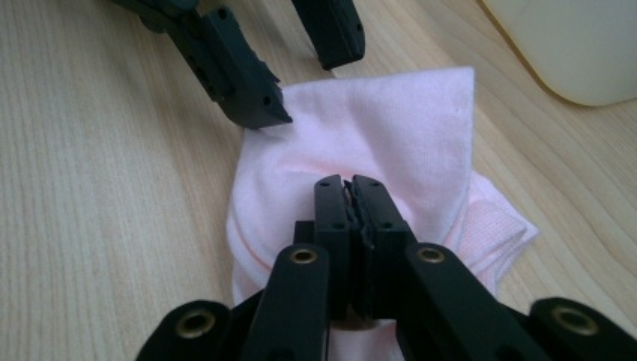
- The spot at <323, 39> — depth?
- 13.9 centimetres
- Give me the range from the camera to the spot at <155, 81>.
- 13.4 centimetres
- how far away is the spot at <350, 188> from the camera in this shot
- 9.1 centimetres
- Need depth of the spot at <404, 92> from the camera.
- 9.9 centimetres
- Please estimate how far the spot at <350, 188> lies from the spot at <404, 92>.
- 3.5 centimetres
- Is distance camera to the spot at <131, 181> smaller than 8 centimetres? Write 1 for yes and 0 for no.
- 0
